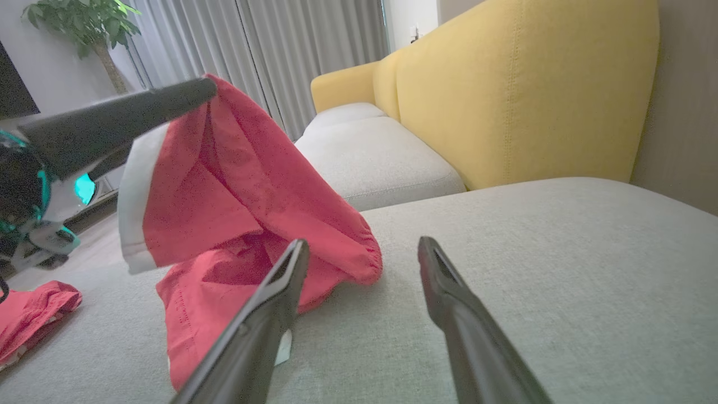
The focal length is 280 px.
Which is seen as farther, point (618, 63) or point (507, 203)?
point (618, 63)

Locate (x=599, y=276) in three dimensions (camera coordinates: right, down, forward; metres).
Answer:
(0.202, 0.044, 0.227)

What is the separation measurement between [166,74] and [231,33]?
94.3 cm

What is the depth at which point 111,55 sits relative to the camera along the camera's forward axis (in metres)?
2.69

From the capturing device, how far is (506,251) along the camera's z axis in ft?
0.90

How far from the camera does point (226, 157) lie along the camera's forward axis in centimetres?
17.8

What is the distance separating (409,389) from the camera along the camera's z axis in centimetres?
17.7

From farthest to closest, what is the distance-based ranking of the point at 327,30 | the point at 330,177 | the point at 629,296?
the point at 327,30
the point at 330,177
the point at 629,296

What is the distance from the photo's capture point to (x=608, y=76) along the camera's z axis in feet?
1.51

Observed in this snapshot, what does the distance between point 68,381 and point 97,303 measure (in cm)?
13.6

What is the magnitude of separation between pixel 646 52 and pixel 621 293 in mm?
512

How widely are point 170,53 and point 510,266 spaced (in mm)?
4204

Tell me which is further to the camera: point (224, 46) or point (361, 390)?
point (224, 46)

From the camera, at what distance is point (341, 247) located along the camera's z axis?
225 millimetres

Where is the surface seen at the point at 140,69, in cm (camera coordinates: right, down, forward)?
(-259.3, -183.6, 316.5)

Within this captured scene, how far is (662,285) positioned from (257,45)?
386.2 centimetres

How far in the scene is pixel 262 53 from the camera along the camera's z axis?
3.16m

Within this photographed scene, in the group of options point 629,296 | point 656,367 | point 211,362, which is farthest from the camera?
point 629,296

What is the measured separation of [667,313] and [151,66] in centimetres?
443.7

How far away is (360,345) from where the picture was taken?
20.9 centimetres

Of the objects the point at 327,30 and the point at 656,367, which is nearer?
the point at 656,367

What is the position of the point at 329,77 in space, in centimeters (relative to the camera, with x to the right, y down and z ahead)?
(-29.6, -145.8, 271.7)

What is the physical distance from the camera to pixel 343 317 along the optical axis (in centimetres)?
23.5
